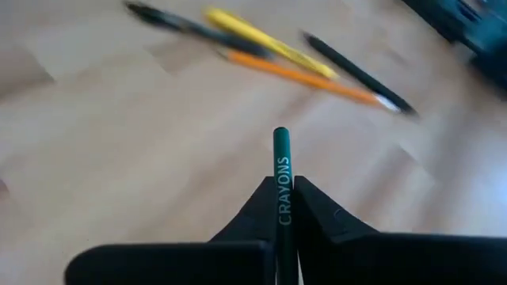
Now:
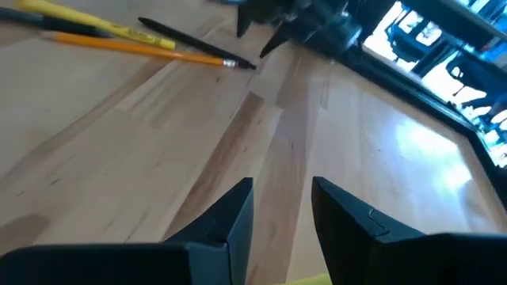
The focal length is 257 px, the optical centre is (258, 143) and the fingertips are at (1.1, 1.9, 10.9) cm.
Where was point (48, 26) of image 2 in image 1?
[225, 41]
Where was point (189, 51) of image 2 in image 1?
[344, 80]
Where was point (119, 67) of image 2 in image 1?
[275, 96]
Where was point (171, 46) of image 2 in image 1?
[328, 74]
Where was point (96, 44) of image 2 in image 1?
[260, 67]
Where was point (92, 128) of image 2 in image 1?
[238, 168]
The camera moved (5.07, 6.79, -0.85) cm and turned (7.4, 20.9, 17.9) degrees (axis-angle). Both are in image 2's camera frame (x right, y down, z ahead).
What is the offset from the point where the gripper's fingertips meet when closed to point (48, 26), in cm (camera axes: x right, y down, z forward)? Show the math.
Match in image 1: (225, 41)
Lens distortion: small
Without the rotation = (225, 41) rotated by (-7.4, -20.9, -17.9) degrees = (96, 98)
Shift in y = 98 - 26 = 72 px
Pixels from centre = 98 - 143 = -45 px
Depth = (focal length * move down - pixels from centre * move ahead) / shift = (257 * 6.79 - (-45) * (-0.85)) / 72 = (1745.03 - 38.25) / 72 = 1706.78 / 72 = 23.7 cm
Right of the camera ≈ -19.6 cm
Down from the camera ≈ -11.0 cm
From the fingertips = (right, down, depth) - fingertips = (-19.6, -11.0, 23.7) - (1.1, 1.9, 10.9) = (-20.7, -12.9, 12.8) cm
If I closed now, would that point be between the fingertips? no
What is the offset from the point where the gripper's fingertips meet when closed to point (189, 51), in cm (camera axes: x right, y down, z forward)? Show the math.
Match in image 1: (344, 80)
Lens distortion: small
Without the rotation = (344, 80) rotated by (-7.4, -20.9, -17.9) degrees = (231, 108)
Shift in y = 108 - 51 = 57 px
Pixels from centre = 108 - 143 = -35 px
Depth = (focal length * move down - pixels from centre * move ahead) / shift = (257 * 6.79 - (-35) * (-0.85)) / 57 = (1745.03 - 29.75) / 57 = 1715.28 / 57 = 30.1 cm
Right of the camera = (x - centre x) * depth / focal length = (189 - 258) * 30.1 / 257 = -8.1 cm
Down from the camera = (y - centre y) * depth / focal length = (51 - 143) * 30.1 / 257 = -10.8 cm
From the fingertips = (right, down, depth) - fingertips = (-8.1, -10.8, 30.1) - (1.1, 1.9, 10.9) = (-9.2, -12.7, 19.2) cm
If I closed now, would that point be between the fingertips? no
